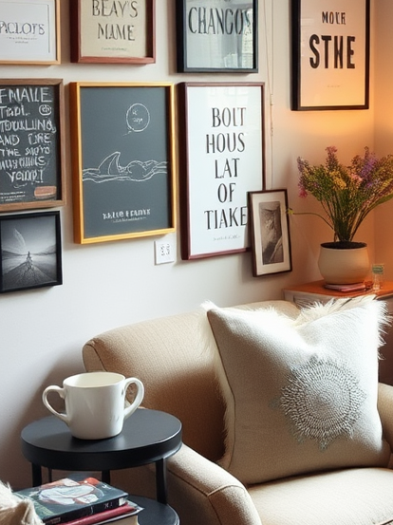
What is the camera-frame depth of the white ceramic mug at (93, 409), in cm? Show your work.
Edges: (43, 403), (144, 388)
Physical size across the line of sight ≈ 22.0 cm
Size in pixels = sqrt((144 - 43)^2 + (403 - 388)^2) = 102 px
Focal length ≈ 1130 px
Distance from the camera = focal length * physical size / size in pixels = 1130 * 22.0 / 102 = 243.7 cm
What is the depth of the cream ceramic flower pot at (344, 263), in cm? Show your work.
Edges: (318, 266), (370, 266)
Physical size across the line of sight ≈ 16.4 cm
Size in pixels = 370 - 318 = 52 px
Distance from the camera = focal length * physical size / size in pixels = 1130 * 16.4 / 52 = 356.4 cm
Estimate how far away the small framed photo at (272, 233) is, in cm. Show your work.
Edges: (266, 190), (272, 274)
Physical size across the line of sight ≈ 26.7 cm
Size in pixels = sqrt((272 - 266)^2 + (274 - 190)^2) = 84 px
Distance from the camera = focal length * physical size / size in pixels = 1130 * 26.7 / 84 = 359.2 cm
